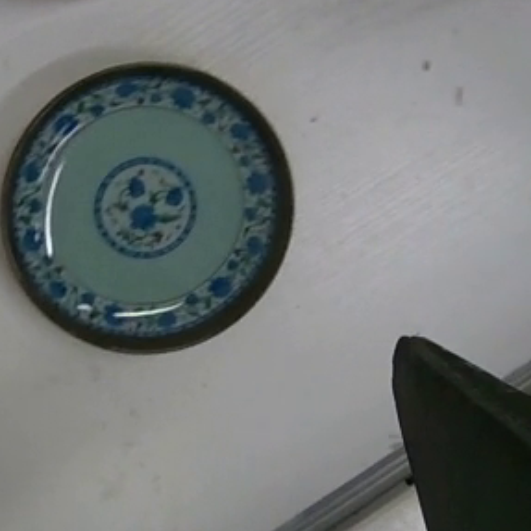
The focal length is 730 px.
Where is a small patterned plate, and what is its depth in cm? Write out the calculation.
Location: (148, 198)
Edges: (4, 208), (291, 208)
Apparent size = 291 − 4 = 287 px
True size ≈ 14.7 cm
Depth = focal length × true size / apparent size = 730 × 14.7 / 287 = 37.4 cm
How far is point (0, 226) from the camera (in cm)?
37.5
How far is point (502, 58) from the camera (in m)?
0.408
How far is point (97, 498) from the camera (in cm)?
43.1
